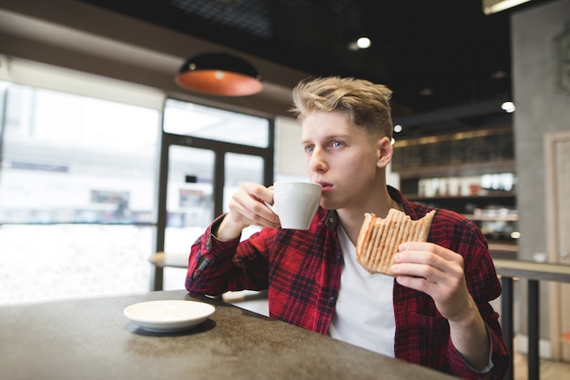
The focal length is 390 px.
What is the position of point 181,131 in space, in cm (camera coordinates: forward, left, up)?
(550, 145, 82)

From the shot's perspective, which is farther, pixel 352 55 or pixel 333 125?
pixel 352 55

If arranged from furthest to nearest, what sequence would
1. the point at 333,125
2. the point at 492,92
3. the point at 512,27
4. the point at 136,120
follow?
the point at 492,92
the point at 136,120
the point at 512,27
the point at 333,125

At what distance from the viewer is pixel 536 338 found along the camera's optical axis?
213 cm

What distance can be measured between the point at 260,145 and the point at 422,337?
221 inches

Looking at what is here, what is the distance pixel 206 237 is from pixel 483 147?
5.97 metres

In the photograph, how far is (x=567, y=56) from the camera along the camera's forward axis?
143 inches

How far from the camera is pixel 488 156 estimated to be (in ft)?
19.7

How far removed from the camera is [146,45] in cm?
448

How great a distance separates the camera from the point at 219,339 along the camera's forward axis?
0.74m

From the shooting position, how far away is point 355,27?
4.41 m

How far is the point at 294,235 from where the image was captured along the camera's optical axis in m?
1.30

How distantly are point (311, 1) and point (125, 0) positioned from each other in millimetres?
1962

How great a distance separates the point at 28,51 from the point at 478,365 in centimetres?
491

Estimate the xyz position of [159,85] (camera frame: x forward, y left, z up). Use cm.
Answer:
(509, 162, 135)

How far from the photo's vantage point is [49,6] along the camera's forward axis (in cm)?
385

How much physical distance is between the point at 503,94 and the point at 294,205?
6.77 metres

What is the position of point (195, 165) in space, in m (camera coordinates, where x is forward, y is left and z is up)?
(5.72, 1.31, 0.36)

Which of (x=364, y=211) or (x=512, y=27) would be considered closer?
(x=364, y=211)

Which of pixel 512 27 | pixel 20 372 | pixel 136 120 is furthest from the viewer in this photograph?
pixel 136 120

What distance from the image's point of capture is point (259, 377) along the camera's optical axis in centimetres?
57

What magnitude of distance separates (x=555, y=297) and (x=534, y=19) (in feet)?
8.79

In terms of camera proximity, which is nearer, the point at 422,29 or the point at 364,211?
the point at 364,211
